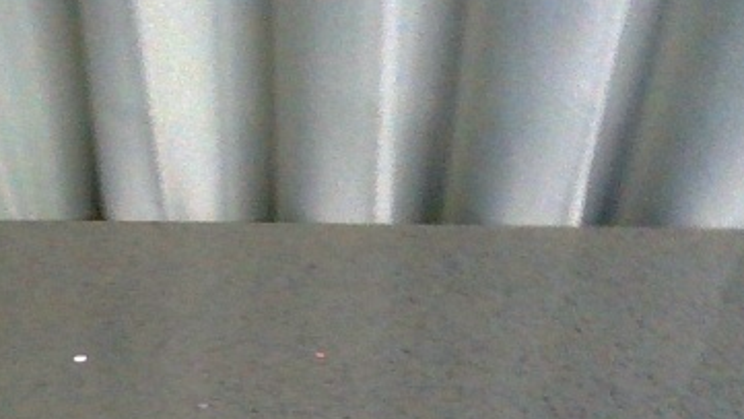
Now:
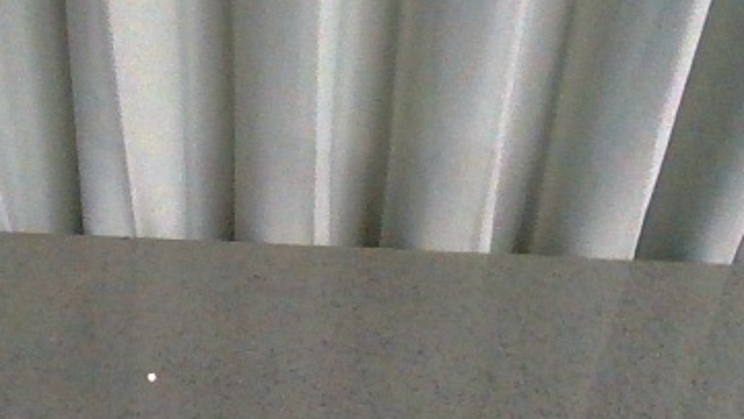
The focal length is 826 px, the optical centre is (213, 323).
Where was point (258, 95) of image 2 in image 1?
[310, 74]
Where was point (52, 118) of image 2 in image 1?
[66, 106]
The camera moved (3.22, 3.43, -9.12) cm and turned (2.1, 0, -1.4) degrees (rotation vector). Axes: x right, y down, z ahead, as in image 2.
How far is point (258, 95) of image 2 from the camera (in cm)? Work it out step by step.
Match in image 1: (310, 74)
Lens distortion: small
Corrected for the turn = (310, 74) rotated by (-2.1, 0, 1.4) degrees = (315, 109)
Shift in x = 315 - 258 = 57 px
Pixels from centre = 315 - 213 = 102 px
Depth = (focal length * move right - pixels from centre * move ahead) / shift = (826 * 3.22 - 102 * (-9.12)) / 57 = (2659.72 - (-930.24)) / 57 = 3589.96 / 57 = 63.0 cm
